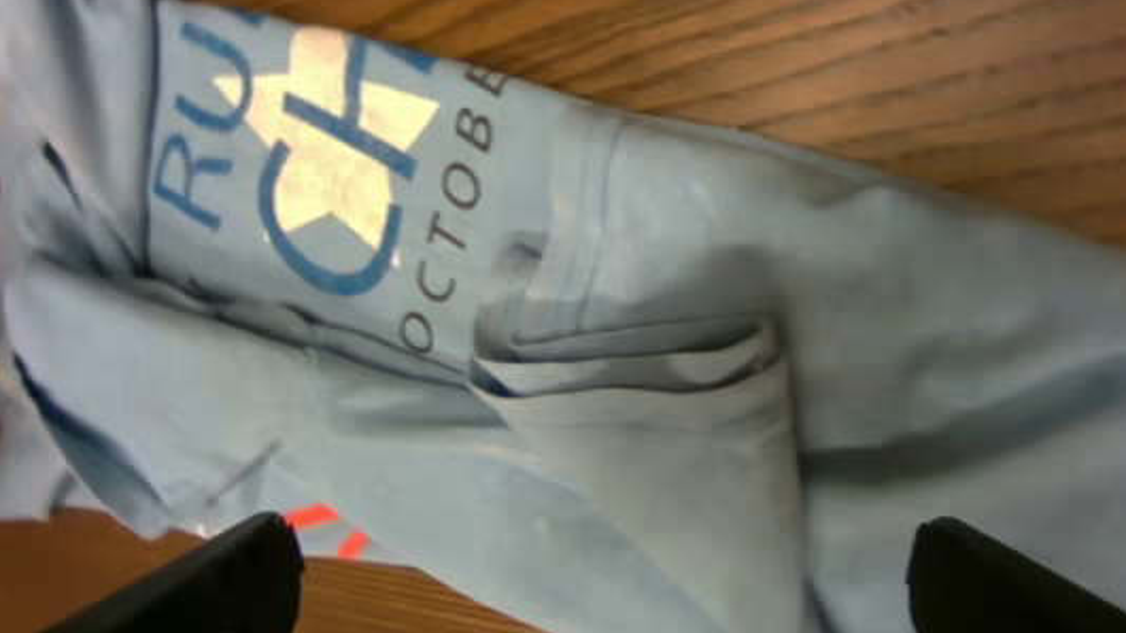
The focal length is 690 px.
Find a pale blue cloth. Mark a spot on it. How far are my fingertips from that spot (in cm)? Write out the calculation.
Where the fingertips would meet: pixel (602, 553), depth ≈ 9.5 cm
Pale blue cloth: pixel (674, 355), depth ≈ 19.2 cm
Ahead = object depth − fingertip depth = 19.2 − 9.5 = 9.7 cm
Right of the fingertips ≈ 2.0 cm
Down from the fingertips ≈ -2.0 cm
Total distance = √(ahead² + right² + down²) = √(9.7² + 2.0² + (-2.0)²) = 10.1 cm
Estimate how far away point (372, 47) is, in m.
0.222
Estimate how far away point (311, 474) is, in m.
0.248
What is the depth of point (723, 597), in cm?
20.5
